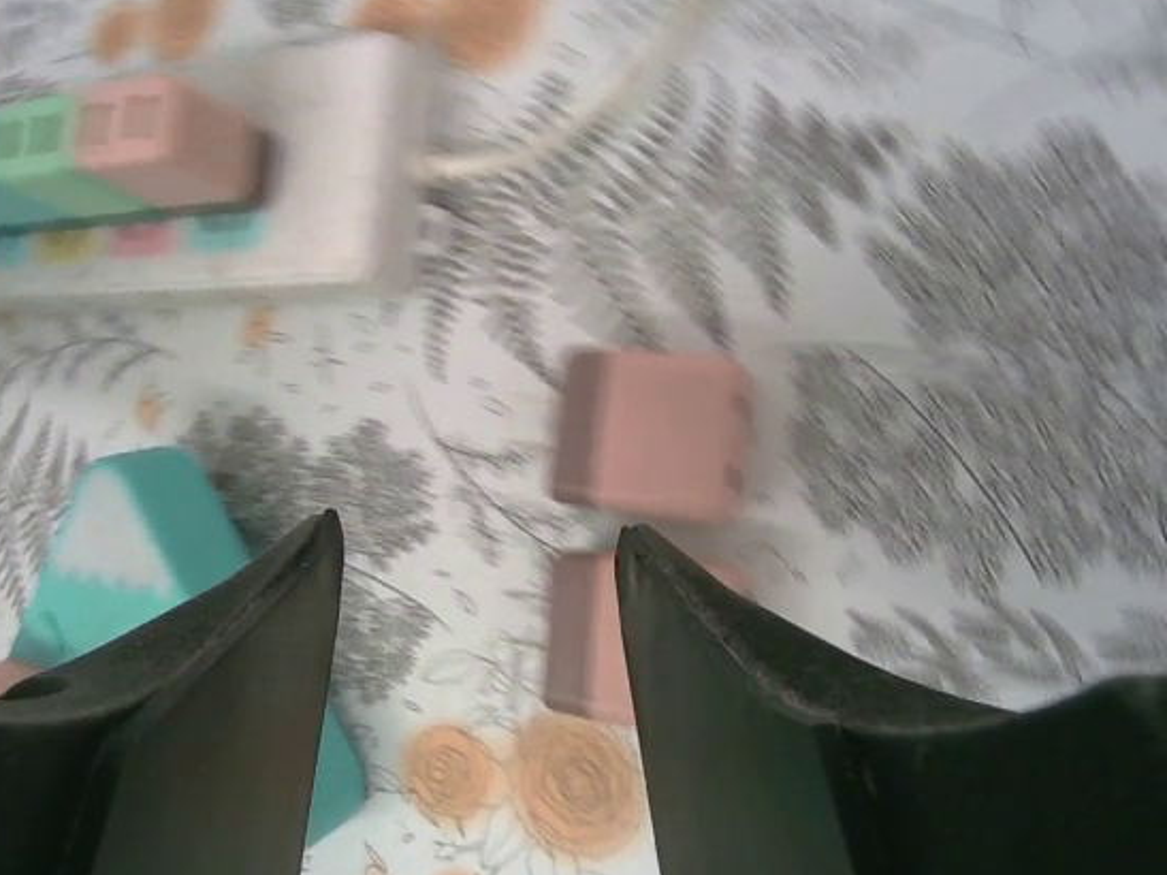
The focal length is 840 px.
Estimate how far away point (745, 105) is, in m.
0.23
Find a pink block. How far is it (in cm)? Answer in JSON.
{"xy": [658, 425], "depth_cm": 20.2}
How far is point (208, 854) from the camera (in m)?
0.08
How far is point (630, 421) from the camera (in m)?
0.20
